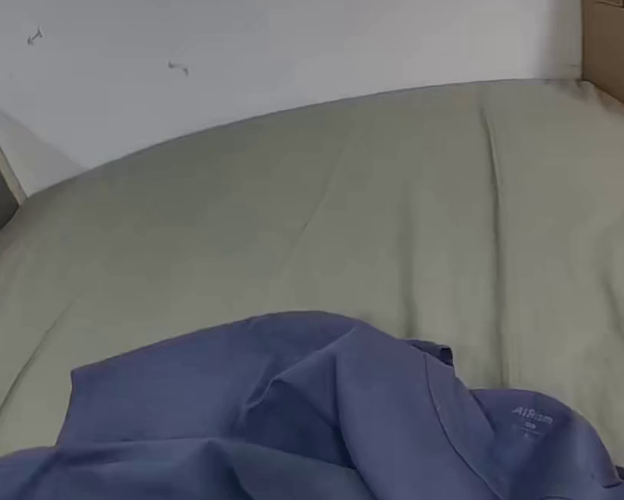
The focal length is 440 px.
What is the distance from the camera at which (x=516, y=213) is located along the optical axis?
43.4cm

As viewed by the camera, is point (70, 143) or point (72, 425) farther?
point (70, 143)

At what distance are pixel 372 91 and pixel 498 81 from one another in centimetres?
28.5

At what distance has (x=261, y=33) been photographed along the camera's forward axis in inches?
35.94

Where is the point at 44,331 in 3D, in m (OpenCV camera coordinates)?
(-0.328, 0.085, 0.470)

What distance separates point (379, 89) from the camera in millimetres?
968

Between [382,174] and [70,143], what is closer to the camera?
[382,174]

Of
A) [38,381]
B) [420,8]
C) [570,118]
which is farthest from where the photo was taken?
[420,8]

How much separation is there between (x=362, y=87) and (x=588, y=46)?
53.0 centimetres

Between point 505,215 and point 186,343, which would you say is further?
point 505,215

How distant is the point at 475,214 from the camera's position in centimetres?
44.8

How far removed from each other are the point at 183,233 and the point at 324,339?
317 millimetres

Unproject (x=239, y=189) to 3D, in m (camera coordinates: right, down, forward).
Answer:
(-0.106, -0.090, 0.644)

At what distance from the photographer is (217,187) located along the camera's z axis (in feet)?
2.22

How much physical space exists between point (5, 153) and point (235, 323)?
111.8 centimetres

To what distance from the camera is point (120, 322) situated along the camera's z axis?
1.441ft

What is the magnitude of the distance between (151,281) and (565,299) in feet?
1.40

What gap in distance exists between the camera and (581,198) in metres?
0.44

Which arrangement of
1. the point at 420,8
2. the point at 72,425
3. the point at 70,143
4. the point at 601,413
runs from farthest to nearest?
1. the point at 70,143
2. the point at 420,8
3. the point at 72,425
4. the point at 601,413

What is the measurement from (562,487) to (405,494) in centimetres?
8.8

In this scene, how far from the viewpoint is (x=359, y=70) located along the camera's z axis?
3.109 feet

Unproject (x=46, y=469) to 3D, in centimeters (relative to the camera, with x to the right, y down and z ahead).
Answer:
(-21.4, 16.0, 27.6)

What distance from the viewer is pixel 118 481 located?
25.0 cm
